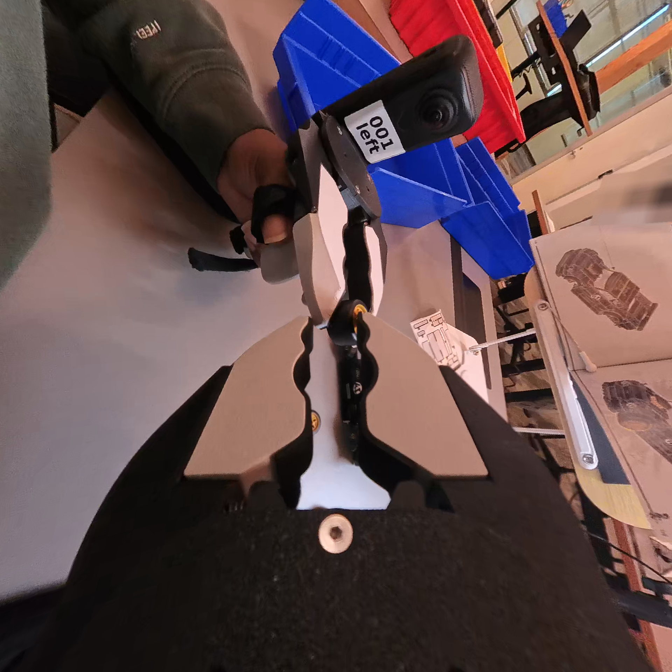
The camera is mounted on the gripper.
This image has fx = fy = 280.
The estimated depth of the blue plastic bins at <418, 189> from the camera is 35.9 centimeters.
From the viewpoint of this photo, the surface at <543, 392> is 178.2 centimeters away.
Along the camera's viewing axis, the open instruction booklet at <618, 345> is 32.7 centimeters out.
